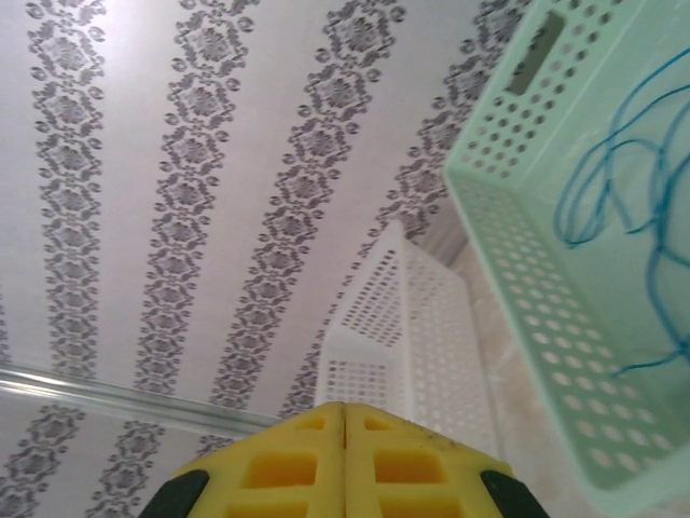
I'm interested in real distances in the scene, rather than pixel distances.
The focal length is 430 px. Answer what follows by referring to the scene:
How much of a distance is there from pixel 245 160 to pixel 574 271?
1.192 feet

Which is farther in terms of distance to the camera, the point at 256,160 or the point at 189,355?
the point at 189,355

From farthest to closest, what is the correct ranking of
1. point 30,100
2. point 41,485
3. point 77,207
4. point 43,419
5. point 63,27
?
point 43,419 > point 41,485 > point 77,207 > point 30,100 > point 63,27

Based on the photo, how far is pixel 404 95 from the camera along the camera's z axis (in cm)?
44.8

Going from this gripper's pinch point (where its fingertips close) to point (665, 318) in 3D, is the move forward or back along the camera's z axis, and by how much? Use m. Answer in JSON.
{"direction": "forward", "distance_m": 0.155}

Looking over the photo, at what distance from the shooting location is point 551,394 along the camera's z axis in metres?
0.216

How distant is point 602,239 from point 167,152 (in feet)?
1.477

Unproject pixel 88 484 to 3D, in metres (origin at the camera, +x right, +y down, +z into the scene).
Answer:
(-0.404, 0.347, 0.661)

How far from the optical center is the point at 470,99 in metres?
0.450

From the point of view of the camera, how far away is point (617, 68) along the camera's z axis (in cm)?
34.4

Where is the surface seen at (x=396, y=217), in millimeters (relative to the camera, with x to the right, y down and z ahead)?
(65, -59, 542)

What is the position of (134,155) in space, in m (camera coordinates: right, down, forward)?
(-0.248, -0.127, 0.496)

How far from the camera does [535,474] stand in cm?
31.3

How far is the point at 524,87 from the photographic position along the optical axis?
14.83 inches

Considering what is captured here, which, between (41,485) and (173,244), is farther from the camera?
(41,485)

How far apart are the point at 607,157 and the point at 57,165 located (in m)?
0.577

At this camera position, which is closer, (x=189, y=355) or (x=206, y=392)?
(x=189, y=355)

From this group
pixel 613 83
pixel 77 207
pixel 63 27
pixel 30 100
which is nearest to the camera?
pixel 613 83

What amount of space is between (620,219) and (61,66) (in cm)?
53.6

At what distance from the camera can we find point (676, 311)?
24.4 cm

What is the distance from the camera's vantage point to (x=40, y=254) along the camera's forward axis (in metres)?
0.584

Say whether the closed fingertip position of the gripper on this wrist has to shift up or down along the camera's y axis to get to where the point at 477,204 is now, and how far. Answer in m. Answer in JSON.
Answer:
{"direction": "up", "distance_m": 0.088}

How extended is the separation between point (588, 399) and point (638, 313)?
84 millimetres

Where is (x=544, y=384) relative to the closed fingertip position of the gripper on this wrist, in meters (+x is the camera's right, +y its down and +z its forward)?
(0.104, 0.028, 0.127)

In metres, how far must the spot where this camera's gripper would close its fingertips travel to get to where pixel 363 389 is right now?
0.497

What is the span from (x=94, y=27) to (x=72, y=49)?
1.36 inches

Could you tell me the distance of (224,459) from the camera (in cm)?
6.8
